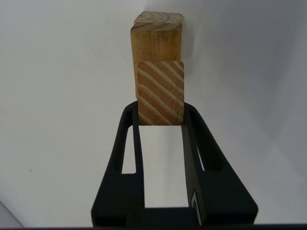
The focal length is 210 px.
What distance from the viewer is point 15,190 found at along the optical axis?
405mm

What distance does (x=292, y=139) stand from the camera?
0.191 m

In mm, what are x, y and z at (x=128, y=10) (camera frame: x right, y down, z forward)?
(-18, -76, 151)

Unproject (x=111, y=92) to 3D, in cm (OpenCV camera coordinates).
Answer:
(-4.1, -2.2, 20.1)

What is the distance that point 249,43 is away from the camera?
0.148m

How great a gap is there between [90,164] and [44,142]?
0.069 meters

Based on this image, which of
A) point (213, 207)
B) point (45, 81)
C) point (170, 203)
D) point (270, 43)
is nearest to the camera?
point (213, 207)

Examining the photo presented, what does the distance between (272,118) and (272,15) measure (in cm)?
8.6

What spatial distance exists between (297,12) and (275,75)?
0.143 ft

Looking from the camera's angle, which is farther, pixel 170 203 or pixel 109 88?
pixel 170 203

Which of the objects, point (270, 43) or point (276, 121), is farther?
point (276, 121)

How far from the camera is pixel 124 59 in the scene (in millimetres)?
176

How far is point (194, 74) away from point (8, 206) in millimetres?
547

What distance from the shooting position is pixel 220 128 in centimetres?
20.0

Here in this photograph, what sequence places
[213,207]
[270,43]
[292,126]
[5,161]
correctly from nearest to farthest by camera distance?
[213,207], [270,43], [292,126], [5,161]

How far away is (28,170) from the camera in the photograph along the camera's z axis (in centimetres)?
33.9

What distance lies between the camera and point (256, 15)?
0.137 metres

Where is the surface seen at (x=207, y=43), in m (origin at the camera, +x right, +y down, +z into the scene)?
(0.040, -0.053, 0.154)

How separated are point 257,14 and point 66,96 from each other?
18.5 cm

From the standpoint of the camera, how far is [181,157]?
0.237 m

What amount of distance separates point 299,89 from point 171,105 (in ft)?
0.384

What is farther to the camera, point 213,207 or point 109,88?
point 109,88

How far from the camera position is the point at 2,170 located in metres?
0.361
